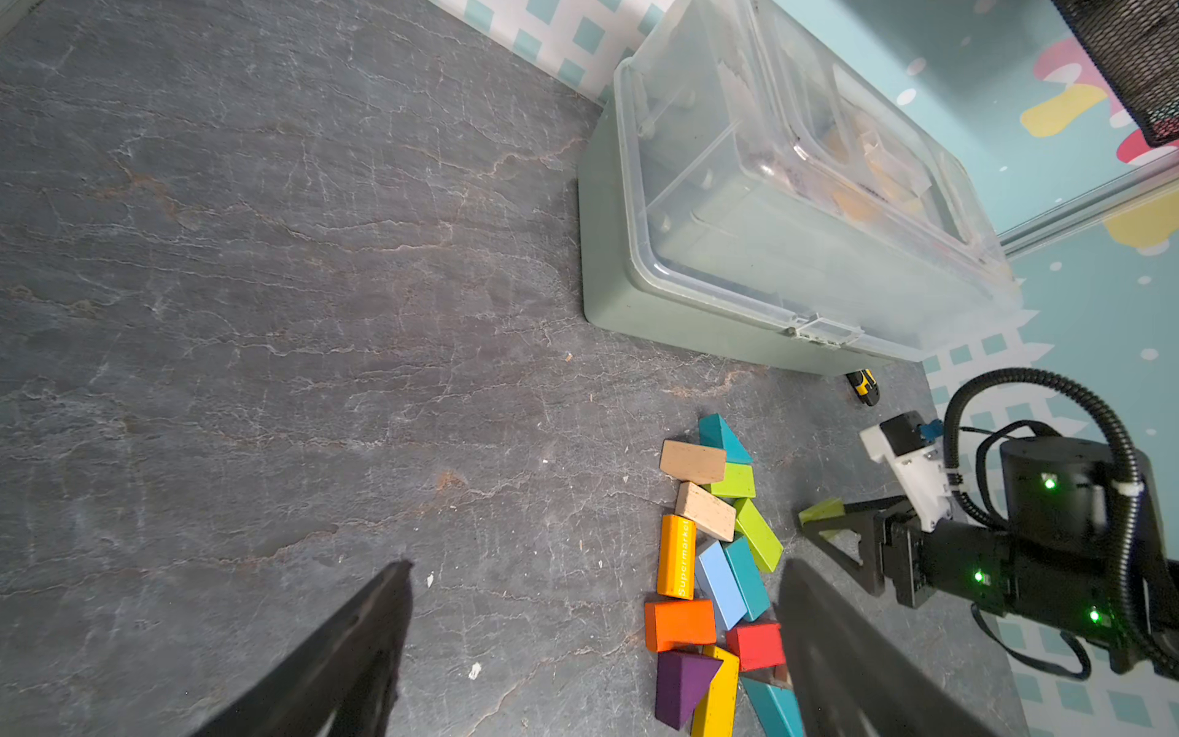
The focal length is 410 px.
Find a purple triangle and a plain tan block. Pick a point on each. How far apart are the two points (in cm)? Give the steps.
Purple triangle: at (685, 671), depth ≈ 29.8 cm
Plain tan block: at (689, 462), depth ≈ 37.9 cm
Offset across the image ≈ 12.5 cm
Depth offset = 37.9 − 29.8 = 8.1 cm
Straight-line distance = √(offset across the image² + depth offset²) = √(12.5² + 8.1²) = 14.9 cm
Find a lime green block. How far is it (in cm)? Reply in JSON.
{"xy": [751, 523], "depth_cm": 39.7}
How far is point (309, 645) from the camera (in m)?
0.069
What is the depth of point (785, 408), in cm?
50.7
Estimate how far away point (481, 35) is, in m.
0.458
